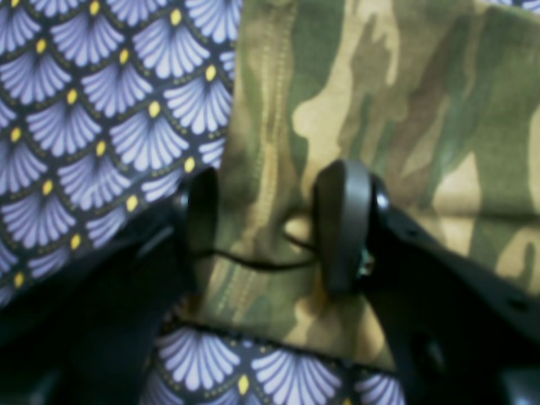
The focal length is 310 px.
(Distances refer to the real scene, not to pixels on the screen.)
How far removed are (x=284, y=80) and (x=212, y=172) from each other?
1.68 inches

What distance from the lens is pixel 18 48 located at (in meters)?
0.135

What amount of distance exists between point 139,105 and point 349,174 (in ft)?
0.310

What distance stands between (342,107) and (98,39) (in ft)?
0.357

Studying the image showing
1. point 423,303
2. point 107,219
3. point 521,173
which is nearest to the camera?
point 423,303

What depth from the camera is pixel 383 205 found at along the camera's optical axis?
0.281ft

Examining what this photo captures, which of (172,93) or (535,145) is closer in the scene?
(535,145)

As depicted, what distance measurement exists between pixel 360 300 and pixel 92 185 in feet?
0.378

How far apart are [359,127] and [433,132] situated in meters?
0.026

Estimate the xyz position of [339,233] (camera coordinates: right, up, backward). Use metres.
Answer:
(0.019, -0.009, -0.085)

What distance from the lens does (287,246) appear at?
0.352 feet

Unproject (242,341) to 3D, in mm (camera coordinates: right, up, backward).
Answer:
(-11, -55, -119)

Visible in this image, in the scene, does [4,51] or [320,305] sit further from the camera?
[4,51]

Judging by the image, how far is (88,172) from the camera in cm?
12.9

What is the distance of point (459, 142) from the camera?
106 millimetres

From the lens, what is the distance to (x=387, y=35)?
0.109m

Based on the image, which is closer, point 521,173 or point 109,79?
point 521,173

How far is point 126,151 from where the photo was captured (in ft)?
0.417

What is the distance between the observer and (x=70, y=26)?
0.440 feet

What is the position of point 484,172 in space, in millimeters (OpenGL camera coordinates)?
(73, 10, -103)

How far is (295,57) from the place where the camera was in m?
0.111

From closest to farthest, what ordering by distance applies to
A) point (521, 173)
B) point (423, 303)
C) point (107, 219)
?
point (423, 303)
point (521, 173)
point (107, 219)

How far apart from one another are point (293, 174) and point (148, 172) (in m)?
0.061
